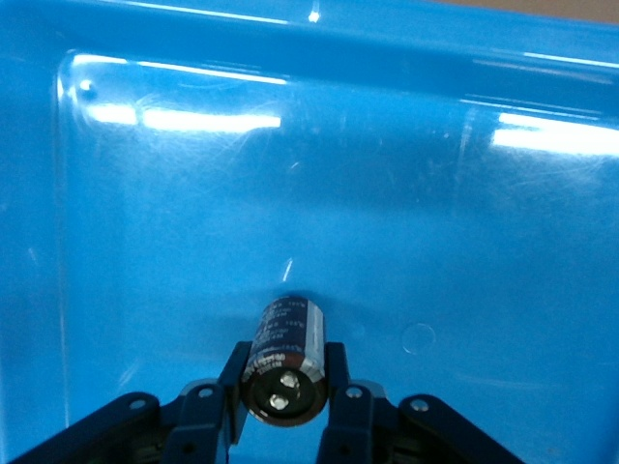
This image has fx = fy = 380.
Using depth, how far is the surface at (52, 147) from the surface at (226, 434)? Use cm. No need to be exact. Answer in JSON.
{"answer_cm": 14}
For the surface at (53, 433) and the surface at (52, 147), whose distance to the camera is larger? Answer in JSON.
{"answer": "surface at (53, 433)"}
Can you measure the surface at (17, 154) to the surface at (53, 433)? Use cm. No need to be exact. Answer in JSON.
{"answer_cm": 14}
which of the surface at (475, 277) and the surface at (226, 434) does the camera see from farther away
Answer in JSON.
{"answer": "surface at (475, 277)"}
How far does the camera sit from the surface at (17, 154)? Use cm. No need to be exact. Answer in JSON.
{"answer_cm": 15}
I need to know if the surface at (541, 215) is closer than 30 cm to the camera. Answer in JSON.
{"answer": true}
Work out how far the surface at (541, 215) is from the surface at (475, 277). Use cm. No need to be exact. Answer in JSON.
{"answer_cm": 4}
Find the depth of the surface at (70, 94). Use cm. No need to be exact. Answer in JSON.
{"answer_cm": 15}
